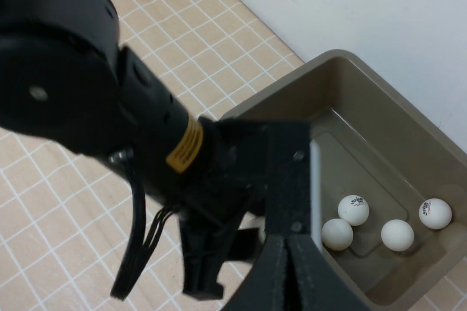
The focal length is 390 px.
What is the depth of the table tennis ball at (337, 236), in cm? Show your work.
True span ≈ 3.9 cm
Opposite edges: (337, 218), (337, 250)
Span in pixels = 250 - 218 = 32 px
Distance = focal length · true span / span in pixels = 390 · 3.9 / 32 = 47.5 cm
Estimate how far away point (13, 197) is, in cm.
52.0
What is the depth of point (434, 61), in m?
0.45
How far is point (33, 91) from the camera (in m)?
0.15
